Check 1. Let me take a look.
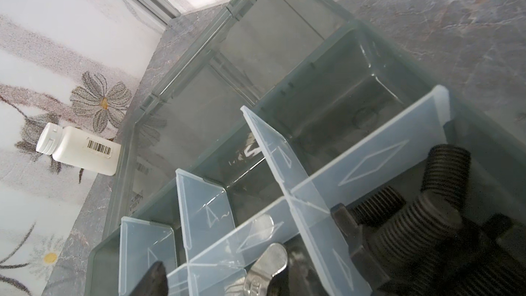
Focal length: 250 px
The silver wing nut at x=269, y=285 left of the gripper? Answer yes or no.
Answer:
No.
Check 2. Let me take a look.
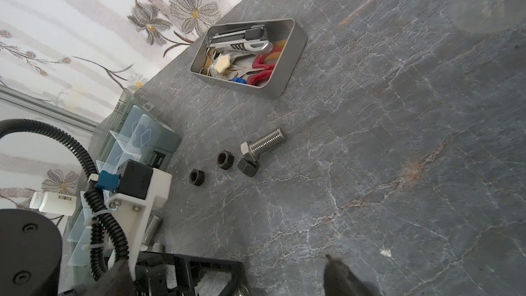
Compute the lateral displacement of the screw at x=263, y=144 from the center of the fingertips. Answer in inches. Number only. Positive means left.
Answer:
-1.8
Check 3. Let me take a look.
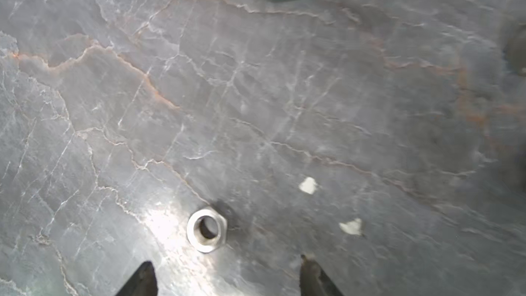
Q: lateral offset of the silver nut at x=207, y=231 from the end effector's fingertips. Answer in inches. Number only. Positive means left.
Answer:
0.4
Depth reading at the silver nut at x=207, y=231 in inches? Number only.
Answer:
5.7
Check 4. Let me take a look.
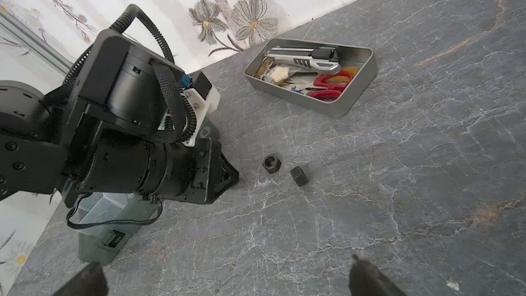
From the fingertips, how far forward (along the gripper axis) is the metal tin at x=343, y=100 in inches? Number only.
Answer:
8.7
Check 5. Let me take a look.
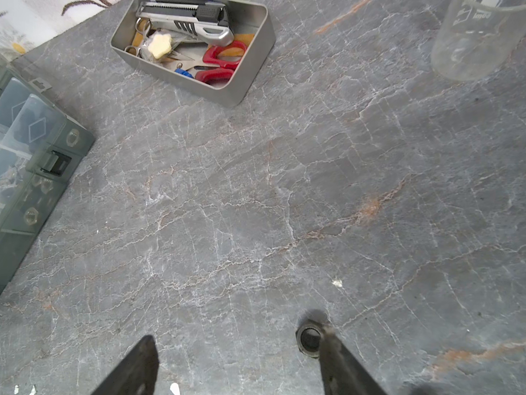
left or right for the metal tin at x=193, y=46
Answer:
left
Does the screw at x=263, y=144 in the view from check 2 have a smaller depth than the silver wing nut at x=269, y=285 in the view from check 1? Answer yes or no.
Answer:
No.
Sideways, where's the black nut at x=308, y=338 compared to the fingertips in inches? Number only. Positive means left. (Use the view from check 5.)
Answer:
-2.2
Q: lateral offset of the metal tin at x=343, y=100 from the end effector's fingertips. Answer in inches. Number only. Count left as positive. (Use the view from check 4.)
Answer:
-5.6
